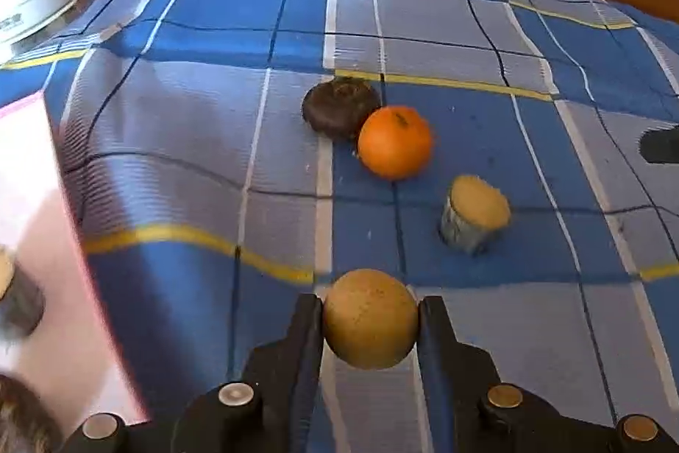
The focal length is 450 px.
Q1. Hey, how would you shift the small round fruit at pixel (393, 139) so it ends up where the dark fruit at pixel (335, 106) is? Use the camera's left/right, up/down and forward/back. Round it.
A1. Left 3 cm, up 2 cm, forward 2 cm

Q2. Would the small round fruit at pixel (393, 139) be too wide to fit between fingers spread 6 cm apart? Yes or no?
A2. No

